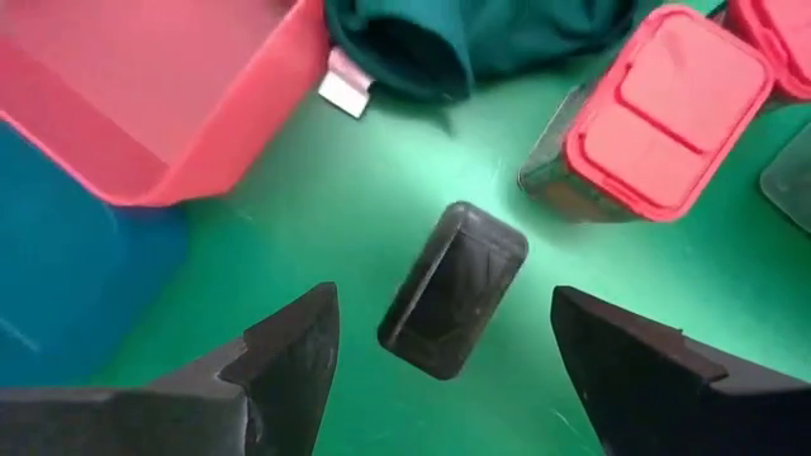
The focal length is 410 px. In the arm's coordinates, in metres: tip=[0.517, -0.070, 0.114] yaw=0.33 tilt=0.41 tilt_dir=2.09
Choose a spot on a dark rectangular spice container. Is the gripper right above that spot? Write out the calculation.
Dark rectangular spice container: at (453, 290)
Where the gripper would land: (449, 289)
Error right in the picture ≈ 0.002 m
Error up in the picture ≈ -0.002 m
Picture right, in the arm's axes = (cos(yaw), sin(yaw)) = (cos(0.33), sin(0.33)) = (0.946, 0.324)
Picture up, in the arm's axes = (-sin(yaw), cos(yaw)) = (-0.324, 0.946)
Move = error right × picture right + error up × picture up = 0.002 × (0.946, 0.324) + (-0.002) × (-0.324, 0.946) = (0.003, -0.001) m
Goal = tip + move = (0.517, -0.070) + (0.003, -0.001) = (0.520, -0.071) m
Length of the move = √(0.003² + (-0.001)²) = 0.003 m
Lined up (within 0.02 m)? 0.003 < 0.02, so yes
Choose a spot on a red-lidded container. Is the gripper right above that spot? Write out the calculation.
Red-lidded container: at (659, 108)
Where the gripper would land: (449, 289)
Error right in the picture ≈ 0.070 m
Error up in the picture ≈ 0.060 m
Picture right, in the arm's axes = (cos(yaw), sin(yaw)) = (cos(0.33), sin(0.33)) = (0.946, 0.324)
Picture up, in the arm's axes = (-sin(yaw), cos(yaw)) = (-0.324, 0.946)
Move = error right × picture right + error up × picture up = 0.070 × (0.946, 0.324) + 0.060 × (-0.324, 0.946) = (0.047, 0.079) m
Goal = tip + move = (0.517, -0.070) + (0.047, 0.079) = (0.564, 0.009) m
Length of the move = √(0.047² + 0.079²) = 0.092 m
Lined up (within 0.02 m)? 0.092 ≥ 0.02, so no
